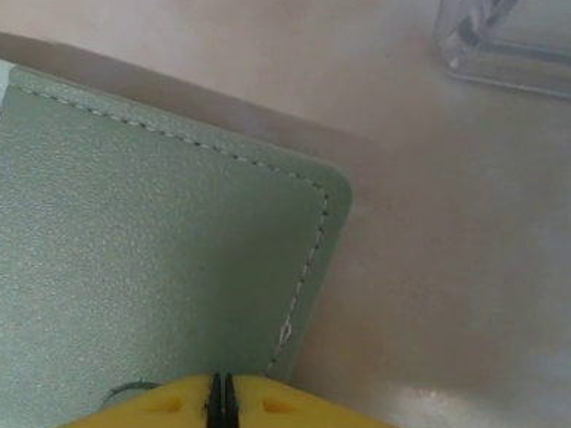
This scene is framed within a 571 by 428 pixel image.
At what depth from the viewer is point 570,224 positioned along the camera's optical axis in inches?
3.79

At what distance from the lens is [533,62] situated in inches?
3.56

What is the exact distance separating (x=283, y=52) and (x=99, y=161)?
3.5cm

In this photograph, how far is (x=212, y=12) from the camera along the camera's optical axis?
9.1 centimetres

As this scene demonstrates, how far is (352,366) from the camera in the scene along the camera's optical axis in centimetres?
10.5

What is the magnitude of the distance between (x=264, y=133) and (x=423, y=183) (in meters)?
0.027

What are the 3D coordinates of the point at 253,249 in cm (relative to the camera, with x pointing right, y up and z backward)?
(-0.5, -0.6, -9.4)

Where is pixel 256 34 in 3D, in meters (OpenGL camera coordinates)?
(-0.005, 0.029, -0.092)

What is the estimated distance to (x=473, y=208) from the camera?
0.317 ft

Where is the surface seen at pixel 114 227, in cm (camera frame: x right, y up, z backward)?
(-2.8, -0.2, -9.3)

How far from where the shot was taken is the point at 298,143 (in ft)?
0.314

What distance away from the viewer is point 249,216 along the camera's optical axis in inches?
3.67

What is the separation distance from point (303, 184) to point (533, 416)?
0.186 ft

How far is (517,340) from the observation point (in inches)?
4.00

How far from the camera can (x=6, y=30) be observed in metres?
0.094

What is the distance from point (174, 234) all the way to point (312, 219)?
0.89 inches

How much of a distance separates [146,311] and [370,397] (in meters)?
0.043
